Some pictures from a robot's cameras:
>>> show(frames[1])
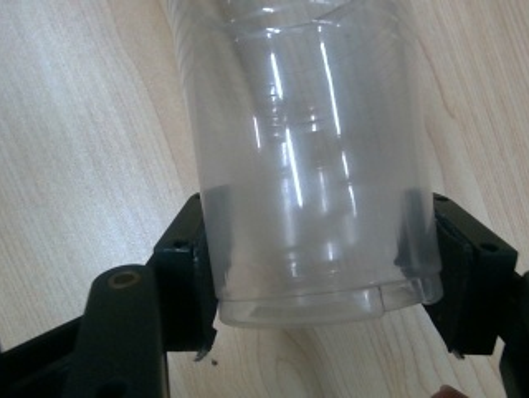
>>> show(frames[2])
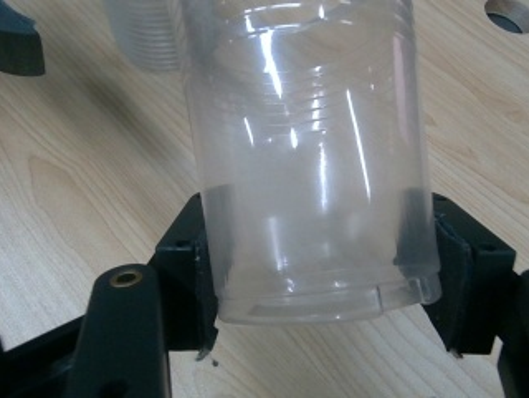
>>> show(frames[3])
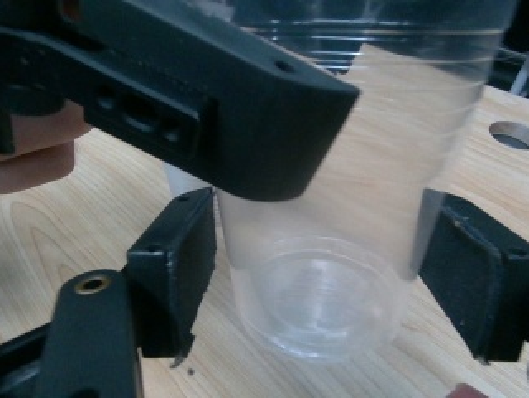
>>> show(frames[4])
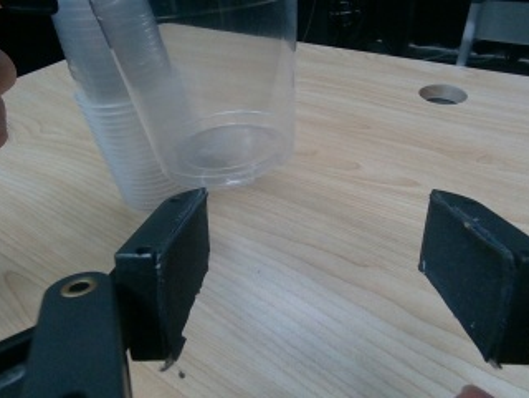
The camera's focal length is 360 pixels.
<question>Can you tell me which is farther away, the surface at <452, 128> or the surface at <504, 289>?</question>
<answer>the surface at <452, 128></answer>
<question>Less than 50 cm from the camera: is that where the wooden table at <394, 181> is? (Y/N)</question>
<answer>Y</answer>
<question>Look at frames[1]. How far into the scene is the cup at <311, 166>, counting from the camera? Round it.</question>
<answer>around 7 cm</answer>
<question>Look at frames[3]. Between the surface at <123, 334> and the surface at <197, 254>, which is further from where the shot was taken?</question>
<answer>the surface at <197, 254></answer>
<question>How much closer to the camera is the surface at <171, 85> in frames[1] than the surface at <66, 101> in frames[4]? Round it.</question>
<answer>29 cm</answer>
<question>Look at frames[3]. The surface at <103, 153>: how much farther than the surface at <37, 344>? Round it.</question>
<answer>around 28 cm</answer>
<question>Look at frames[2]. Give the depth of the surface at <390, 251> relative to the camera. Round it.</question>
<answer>around 7 cm</answer>
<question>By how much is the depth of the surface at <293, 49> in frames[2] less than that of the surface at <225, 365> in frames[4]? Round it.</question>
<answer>12 cm</answer>
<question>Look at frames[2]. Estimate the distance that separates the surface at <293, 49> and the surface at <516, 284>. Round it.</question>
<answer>around 6 cm</answer>
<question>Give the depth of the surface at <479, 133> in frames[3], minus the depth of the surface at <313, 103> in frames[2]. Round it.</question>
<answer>28 cm</answer>
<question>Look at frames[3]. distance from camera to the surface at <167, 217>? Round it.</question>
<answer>around 9 cm</answer>
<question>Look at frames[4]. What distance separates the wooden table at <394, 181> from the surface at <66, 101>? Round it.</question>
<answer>around 41 cm</answer>
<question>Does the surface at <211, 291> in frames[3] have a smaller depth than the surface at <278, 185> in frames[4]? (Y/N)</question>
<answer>Y</answer>
